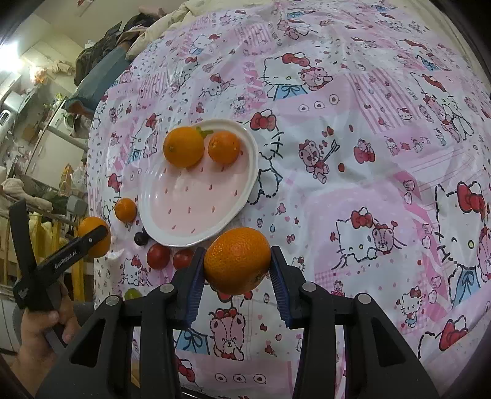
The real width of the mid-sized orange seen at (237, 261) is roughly 0.042 m.
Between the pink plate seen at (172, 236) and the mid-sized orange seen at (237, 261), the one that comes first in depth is the mid-sized orange.
